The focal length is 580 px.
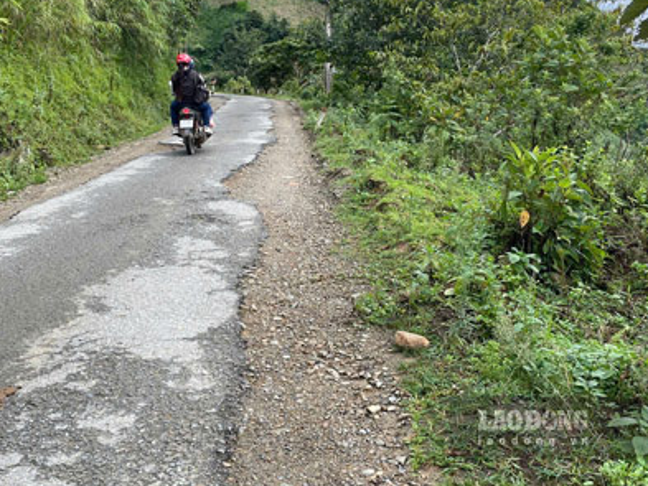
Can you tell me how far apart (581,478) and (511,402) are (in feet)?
1.61

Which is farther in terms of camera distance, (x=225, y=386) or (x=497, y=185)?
(x=497, y=185)

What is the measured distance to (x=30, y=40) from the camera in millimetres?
9372

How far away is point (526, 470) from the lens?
2.46m

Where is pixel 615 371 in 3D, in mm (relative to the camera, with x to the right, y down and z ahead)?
(1288, 565, 2717)

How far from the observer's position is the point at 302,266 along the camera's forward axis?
4.86 meters

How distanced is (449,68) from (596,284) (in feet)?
28.1

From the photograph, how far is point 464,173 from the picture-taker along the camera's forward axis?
24.2 feet

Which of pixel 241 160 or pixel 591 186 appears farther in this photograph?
pixel 241 160

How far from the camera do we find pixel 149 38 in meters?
15.0

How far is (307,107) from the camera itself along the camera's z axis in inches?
833

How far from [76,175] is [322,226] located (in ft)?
14.6

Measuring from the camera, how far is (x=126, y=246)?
5069 millimetres

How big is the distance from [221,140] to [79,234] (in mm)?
6858

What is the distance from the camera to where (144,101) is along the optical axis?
14.9 m

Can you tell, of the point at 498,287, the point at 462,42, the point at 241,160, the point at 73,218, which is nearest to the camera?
the point at 498,287

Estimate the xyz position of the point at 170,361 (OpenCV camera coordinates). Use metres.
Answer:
(-0.86, 0.66, 3.26)

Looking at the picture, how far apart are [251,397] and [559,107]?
494 cm

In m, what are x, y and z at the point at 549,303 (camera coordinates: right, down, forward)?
(1.37, 0.37, 3.68)

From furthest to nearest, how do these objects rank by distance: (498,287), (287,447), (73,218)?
(73,218) → (498,287) → (287,447)

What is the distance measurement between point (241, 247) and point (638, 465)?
353 cm

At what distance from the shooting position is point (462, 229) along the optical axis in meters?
4.52

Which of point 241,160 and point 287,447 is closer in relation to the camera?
point 287,447
